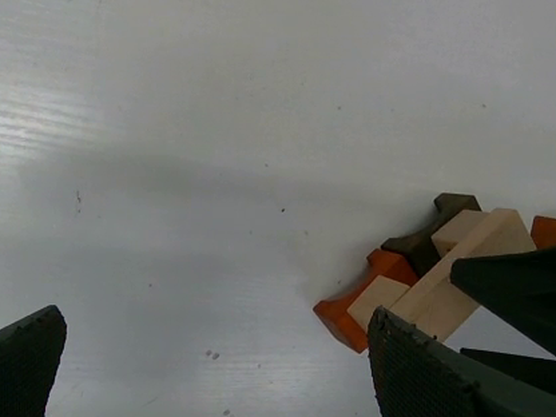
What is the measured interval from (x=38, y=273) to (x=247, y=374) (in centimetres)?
14.0

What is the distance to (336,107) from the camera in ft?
1.08

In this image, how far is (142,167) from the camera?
0.28m

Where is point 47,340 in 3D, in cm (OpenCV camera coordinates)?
(-6.1, 3.5, 13.2)

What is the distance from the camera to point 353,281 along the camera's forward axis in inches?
13.59

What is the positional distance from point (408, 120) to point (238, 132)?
4.56 inches

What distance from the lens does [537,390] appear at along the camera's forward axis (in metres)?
0.09

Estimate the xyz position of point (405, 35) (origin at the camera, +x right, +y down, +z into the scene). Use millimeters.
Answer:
(79, -107, 344)

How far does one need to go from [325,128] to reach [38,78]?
6.46 inches

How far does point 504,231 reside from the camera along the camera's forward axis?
0.29 m

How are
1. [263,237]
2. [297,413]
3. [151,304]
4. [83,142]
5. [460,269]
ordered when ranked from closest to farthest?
[460,269]
[83,142]
[151,304]
[263,237]
[297,413]

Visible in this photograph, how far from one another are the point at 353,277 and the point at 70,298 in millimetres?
176

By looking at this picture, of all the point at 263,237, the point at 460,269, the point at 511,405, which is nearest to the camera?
the point at 511,405

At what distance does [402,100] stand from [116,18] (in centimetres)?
18.1

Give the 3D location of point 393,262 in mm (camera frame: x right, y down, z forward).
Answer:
(70, 33, 324)

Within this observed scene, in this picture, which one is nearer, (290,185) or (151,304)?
(151,304)

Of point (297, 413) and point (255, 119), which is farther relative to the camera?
point (297, 413)

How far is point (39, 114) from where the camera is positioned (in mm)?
262

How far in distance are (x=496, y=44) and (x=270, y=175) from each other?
7.24 inches

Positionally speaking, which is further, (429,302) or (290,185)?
(290,185)

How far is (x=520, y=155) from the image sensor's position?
1.283ft

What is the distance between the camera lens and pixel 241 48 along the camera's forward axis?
11.89 inches

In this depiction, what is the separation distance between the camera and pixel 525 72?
38.6cm
